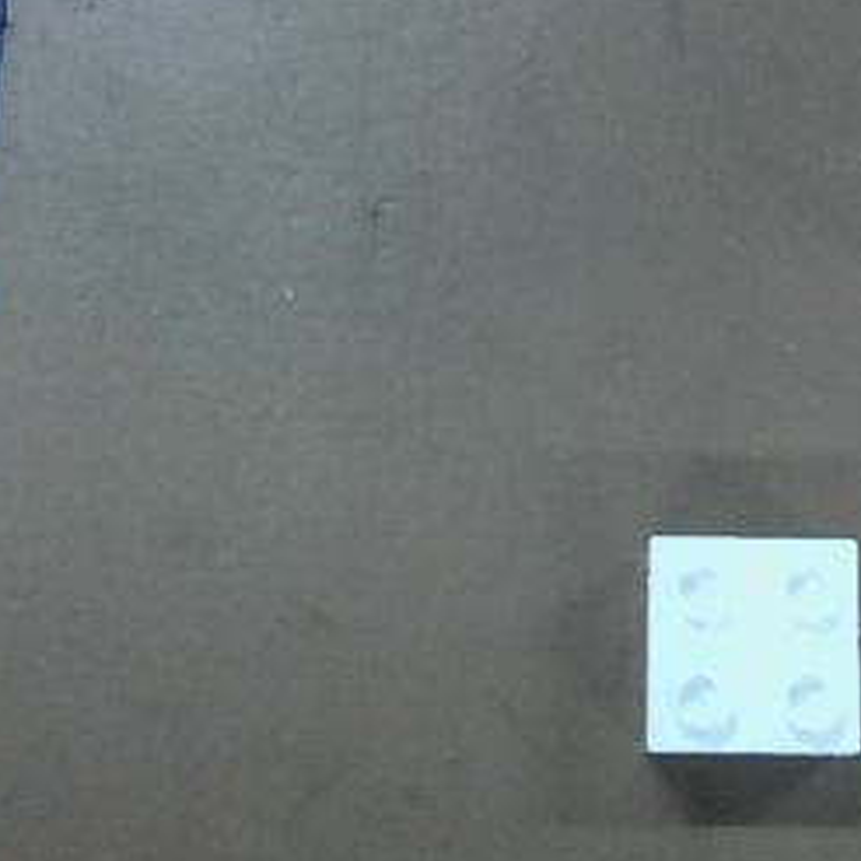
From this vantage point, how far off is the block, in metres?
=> 0.242
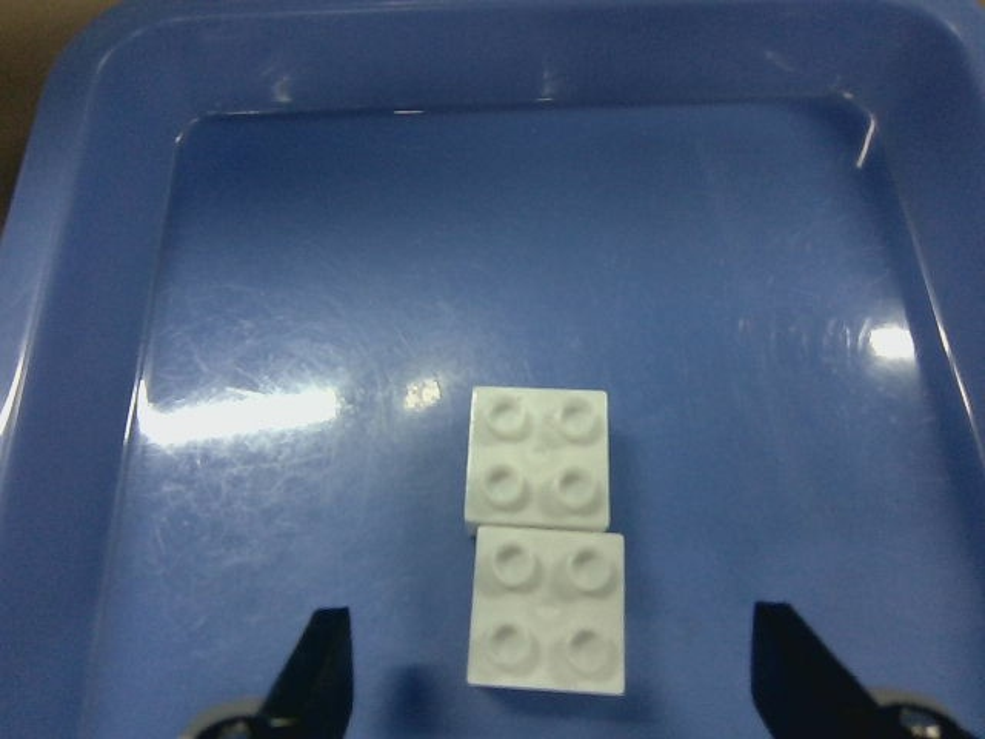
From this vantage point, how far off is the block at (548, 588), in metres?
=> 0.151
